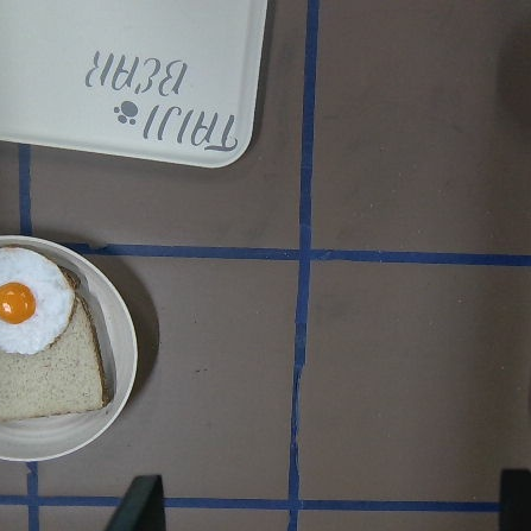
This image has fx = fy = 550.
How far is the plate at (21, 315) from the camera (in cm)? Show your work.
Real size ≈ 19.7 cm
Opposite edges: (21, 236), (21, 460)
Size in pixels = 460 - 236 = 224 px
Depth = focal length × real size / size in pixels = 550 × 19.7 / 224 = 48.4 cm
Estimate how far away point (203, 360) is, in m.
0.51
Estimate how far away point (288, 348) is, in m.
0.51
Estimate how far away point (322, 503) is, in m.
0.53
